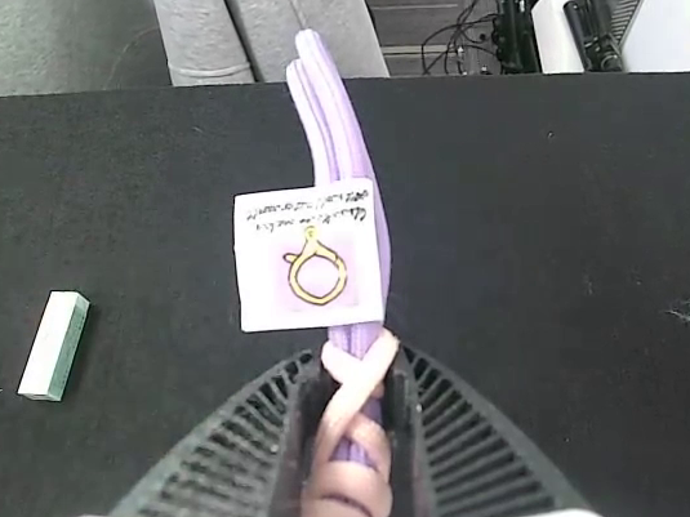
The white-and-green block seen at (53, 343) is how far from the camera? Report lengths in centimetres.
approx. 33.3 centimetres
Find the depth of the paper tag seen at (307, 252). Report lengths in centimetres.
approx. 13.1 centimetres
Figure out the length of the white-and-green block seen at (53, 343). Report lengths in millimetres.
approx. 63 millimetres
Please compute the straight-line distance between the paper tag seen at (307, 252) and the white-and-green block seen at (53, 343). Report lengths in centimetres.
approx. 27.0 centimetres
